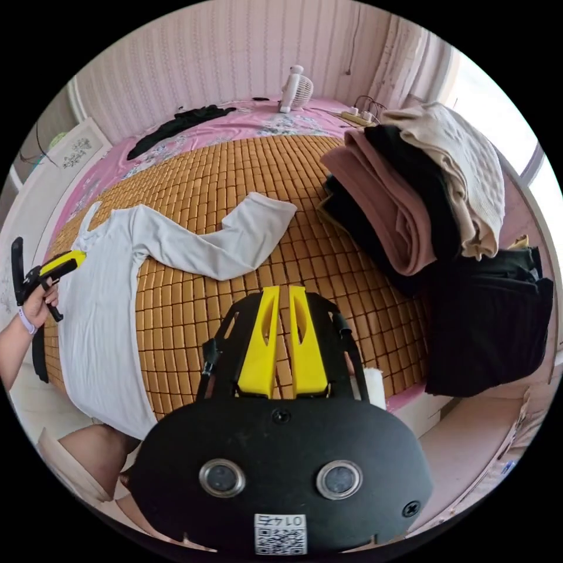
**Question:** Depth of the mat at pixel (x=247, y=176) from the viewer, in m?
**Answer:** 0.414 m

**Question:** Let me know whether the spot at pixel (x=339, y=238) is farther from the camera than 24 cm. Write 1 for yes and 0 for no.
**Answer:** 1

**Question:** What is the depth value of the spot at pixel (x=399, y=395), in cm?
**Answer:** 24.2 cm

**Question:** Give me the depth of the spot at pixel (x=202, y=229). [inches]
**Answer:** 13.8 in

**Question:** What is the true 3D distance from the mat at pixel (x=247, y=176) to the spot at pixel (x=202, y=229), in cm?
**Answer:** 21.6 cm

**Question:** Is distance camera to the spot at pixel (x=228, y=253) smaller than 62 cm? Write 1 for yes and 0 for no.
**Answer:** 1

